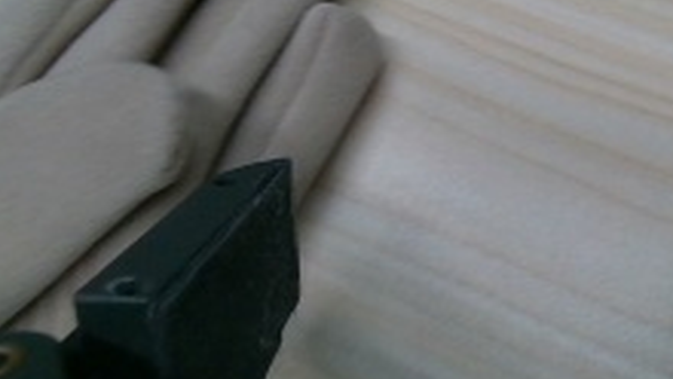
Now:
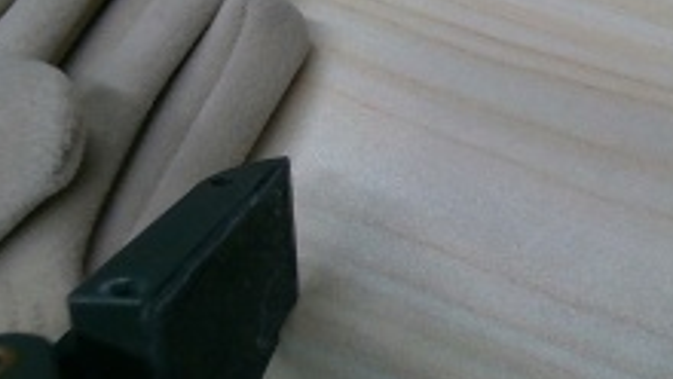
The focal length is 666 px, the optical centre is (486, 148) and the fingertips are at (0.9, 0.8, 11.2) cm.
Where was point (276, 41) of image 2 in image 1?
[354, 54]
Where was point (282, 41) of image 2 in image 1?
[360, 54]
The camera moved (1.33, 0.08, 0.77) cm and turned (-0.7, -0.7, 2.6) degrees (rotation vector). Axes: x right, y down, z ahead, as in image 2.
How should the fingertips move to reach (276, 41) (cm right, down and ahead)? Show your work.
Match in image 1: (354, 54)
Lens distortion: small
Corrected for the turn = (354, 54) rotated by (0.7, 0.7, -2.6) degrees = (358, 52)
Disparity in x = 358 − 276 = 82 px
Pixels from centre = 358 − 486 = -128 px
Depth = (focal length × move right − pixels from centre × move ahead) ÷ disparity = (666 × 1.33 − (-128) × 0.77) ÷ 82 = (885.78 − (-98.56)) ÷ 82 = 984.34 ÷ 82 = 12.0 cm
Right of the camera = (x − centre x) × depth ÷ focal length = (276 − 486) × 12.0 ÷ 666 = -3.8 cm
Down from the camera = (y − centre y) × depth ÷ focal length = (41 − 148) × 12.0 ÷ 666 = -1.9 cm
Offset = (right, down, depth) − fingertips = (-3.8, -1.9, 12.0) − (0.9, 0.8, 11.2) = (-4.7, -2.7, 0.8) cm
If I closed now, would that point be between the fingertips? no
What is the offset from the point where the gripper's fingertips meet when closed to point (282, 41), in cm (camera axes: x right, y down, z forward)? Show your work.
Match in image 1: (360, 54)
Lens distortion: small
Corrected for the turn = (360, 54) rotated by (0.7, 0.7, -2.6) degrees = (364, 52)
Disparity in x = 364 − 282 = 82 px
Pixels from centre = 364 − 486 = -122 px
Depth = (focal length × move right − pixels from centre × move ahead) ÷ disparity = (666 × 1.33 − (-122) × 0.77) ÷ 82 = (885.78 − (-93.94)) ÷ 82 = 979.72 ÷ 82 = 11.9 cm
Right of the camera = (x − centre x) × depth ÷ focal length = (282 − 486) × 11.9 ÷ 666 = -3.6 cm
Down from the camera = (y − centre y) × depth ÷ focal length = (41 − 148) × 11.9 ÷ 666 = -1.9 cm
Offset = (right, down, depth) − fingertips = (-3.6, -1.9, 11.9) − (0.9, 0.8, 11.2) = (-4.5, -2.7, 0.7) cm
If I closed now, would that point be between the fingertips? no
